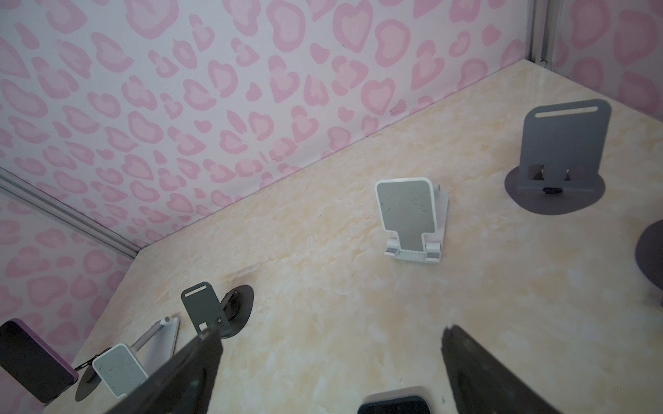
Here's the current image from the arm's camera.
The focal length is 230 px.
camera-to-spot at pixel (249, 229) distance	52.4 centimetres
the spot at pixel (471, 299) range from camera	24.6 centimetres
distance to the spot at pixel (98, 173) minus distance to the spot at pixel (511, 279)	36.5 centimetres
